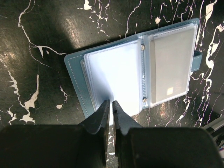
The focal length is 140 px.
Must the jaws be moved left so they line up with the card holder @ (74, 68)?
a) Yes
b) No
a)
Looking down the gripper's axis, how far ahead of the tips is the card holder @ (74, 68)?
11mm
